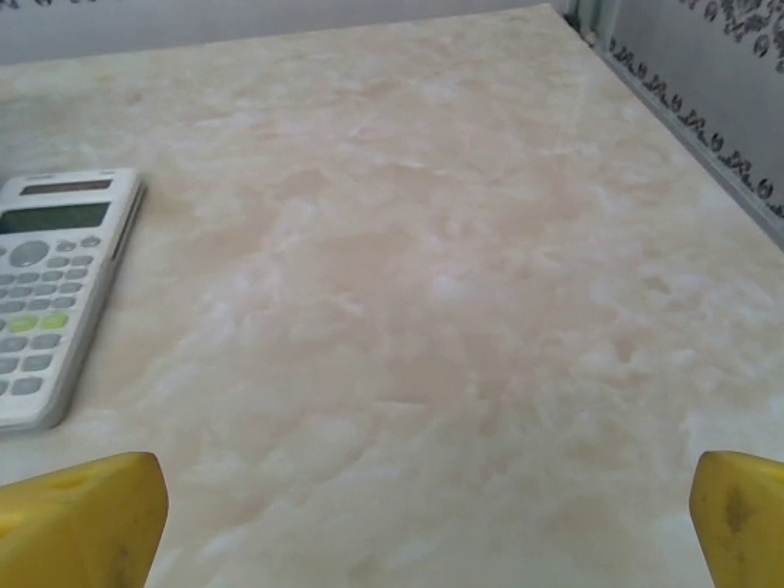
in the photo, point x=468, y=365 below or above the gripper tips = above
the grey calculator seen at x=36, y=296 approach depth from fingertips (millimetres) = 166
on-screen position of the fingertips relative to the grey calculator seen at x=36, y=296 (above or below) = below
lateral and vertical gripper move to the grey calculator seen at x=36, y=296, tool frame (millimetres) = left: 187, then down: 54
